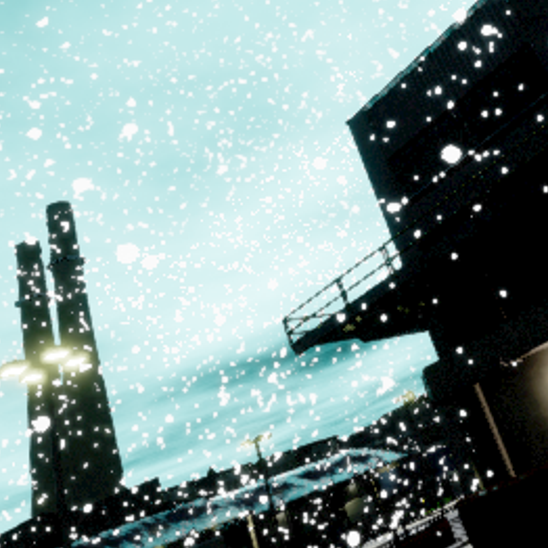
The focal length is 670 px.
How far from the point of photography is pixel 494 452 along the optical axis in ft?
67.7

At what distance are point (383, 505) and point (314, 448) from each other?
9577mm

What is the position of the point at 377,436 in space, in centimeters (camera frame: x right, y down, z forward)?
(1245, 1740, 8057)

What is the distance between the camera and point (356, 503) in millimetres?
78372

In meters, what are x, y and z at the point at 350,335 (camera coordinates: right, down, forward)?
(2.87, 1.98, 24.59)

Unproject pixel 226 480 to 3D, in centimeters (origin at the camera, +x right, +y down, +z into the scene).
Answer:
(-352, 1921, 7509)

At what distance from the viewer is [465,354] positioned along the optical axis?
1987 centimetres

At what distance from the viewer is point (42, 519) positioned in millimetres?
56348

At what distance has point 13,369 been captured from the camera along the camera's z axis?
76.6ft

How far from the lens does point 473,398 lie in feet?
69.2

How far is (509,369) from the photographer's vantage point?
20.2 meters

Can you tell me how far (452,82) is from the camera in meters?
21.1

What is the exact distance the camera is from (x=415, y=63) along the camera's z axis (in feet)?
72.9
